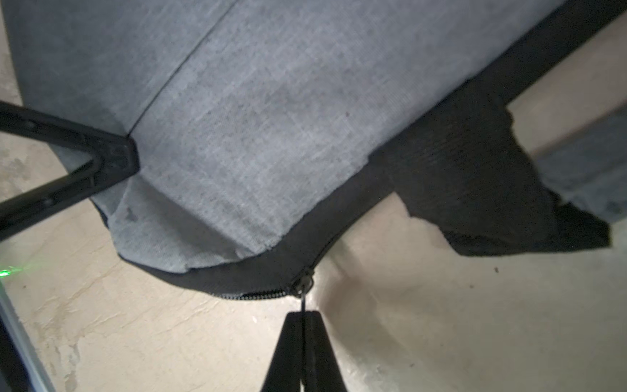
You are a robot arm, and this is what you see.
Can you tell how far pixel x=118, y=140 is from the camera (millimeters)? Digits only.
98
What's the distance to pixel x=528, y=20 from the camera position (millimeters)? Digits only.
75
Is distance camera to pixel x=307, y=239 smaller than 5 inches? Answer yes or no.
Yes.
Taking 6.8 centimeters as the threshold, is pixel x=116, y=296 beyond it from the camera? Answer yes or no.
Yes.
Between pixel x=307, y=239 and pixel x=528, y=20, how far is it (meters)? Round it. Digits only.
0.10
